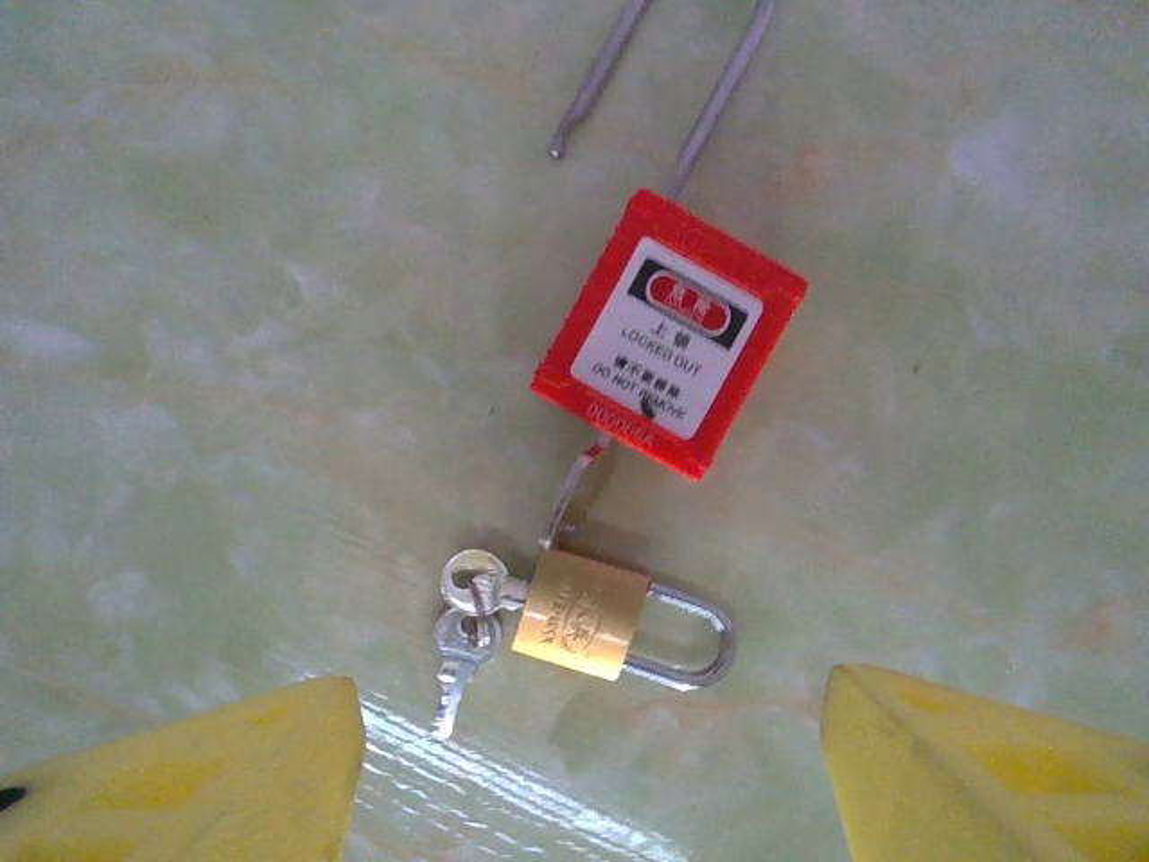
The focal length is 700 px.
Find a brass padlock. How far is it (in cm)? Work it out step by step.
Pixel: (584, 602)
Edges: (614, 680), (644, 574)
Span in the image = sqrt((644 - 614)**2 + (680 - 574)**2) = 110 px
True span ~ 2.4 cm
Depth = focal length * true span / span in the image = 700 * 2.4 / 110 = 15.3 cm
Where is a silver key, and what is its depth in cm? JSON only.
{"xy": [464, 650], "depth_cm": 15.9}
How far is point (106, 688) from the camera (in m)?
0.161
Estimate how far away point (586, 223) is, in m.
0.154
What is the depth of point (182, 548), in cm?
15.9
